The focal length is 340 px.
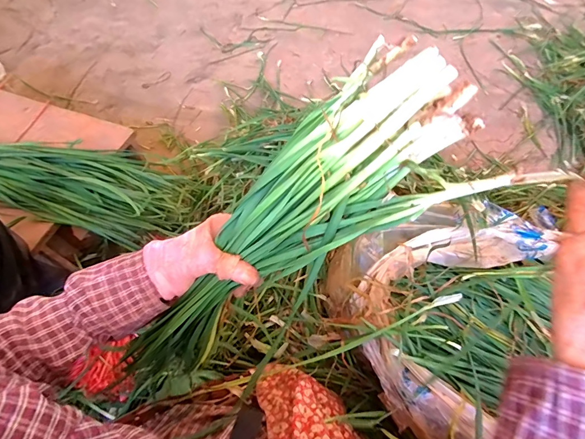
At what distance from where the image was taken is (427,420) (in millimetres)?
503

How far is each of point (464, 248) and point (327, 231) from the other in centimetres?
35.9

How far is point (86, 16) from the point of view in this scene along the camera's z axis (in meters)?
1.400

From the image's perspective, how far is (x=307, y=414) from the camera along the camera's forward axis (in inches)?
17.43

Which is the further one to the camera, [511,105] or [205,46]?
[205,46]

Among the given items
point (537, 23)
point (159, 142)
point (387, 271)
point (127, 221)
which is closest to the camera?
point (387, 271)

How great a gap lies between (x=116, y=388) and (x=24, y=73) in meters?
1.206

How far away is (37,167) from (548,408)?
2.643ft

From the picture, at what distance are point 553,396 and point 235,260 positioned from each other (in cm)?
25.9

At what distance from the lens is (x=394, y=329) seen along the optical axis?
1.633 ft

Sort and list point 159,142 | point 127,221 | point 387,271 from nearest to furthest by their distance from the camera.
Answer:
point 387,271
point 127,221
point 159,142

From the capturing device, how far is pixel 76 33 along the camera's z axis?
1.348 metres

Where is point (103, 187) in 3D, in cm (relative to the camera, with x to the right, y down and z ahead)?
(-35.3, -6.0, 65.2)

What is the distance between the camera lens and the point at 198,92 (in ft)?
3.929

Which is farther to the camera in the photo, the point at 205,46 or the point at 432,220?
the point at 205,46

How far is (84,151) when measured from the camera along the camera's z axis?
0.721 m

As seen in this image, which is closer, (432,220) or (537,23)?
(432,220)

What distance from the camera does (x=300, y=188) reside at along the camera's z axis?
11.41 inches

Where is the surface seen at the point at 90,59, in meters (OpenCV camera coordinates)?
(-0.744, -0.591, 1.287)

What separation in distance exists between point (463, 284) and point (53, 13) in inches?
67.58

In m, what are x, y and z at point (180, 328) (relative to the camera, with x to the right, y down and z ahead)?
(-0.127, 0.124, 0.397)

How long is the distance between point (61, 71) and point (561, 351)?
62.60 inches

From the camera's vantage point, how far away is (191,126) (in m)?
1.132
